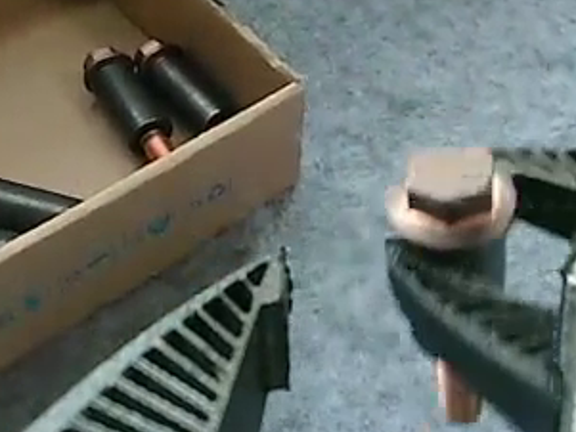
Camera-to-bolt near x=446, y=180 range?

14 cm

